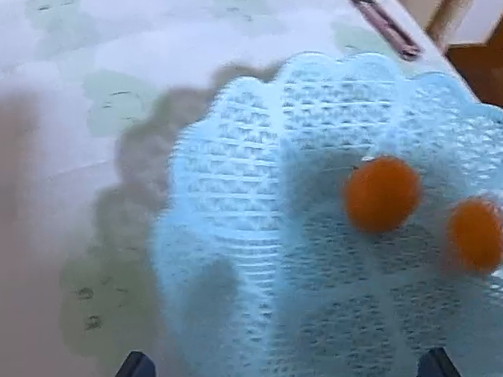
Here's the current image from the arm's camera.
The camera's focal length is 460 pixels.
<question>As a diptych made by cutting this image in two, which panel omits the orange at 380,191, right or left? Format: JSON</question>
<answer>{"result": "left"}</answer>
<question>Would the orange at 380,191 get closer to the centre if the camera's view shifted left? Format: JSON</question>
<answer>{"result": "no"}</answer>
